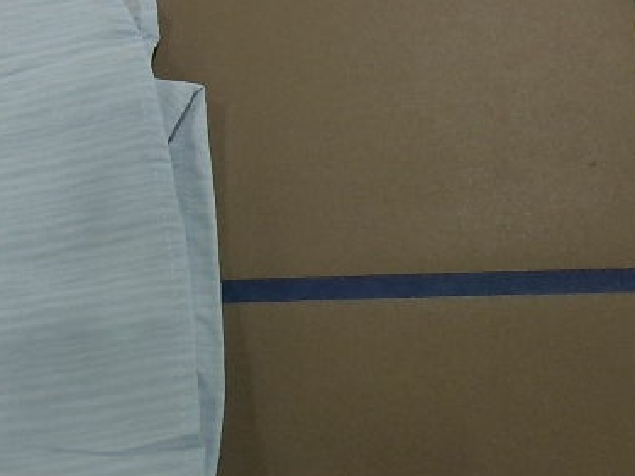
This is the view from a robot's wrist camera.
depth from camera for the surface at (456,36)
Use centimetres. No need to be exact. Around 36cm
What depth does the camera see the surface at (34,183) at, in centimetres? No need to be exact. Around 34cm
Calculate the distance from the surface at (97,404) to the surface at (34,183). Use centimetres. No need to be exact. Around 11cm
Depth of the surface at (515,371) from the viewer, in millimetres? Around 296mm
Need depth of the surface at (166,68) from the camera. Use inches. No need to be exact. Around 14in
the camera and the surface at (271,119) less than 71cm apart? Yes
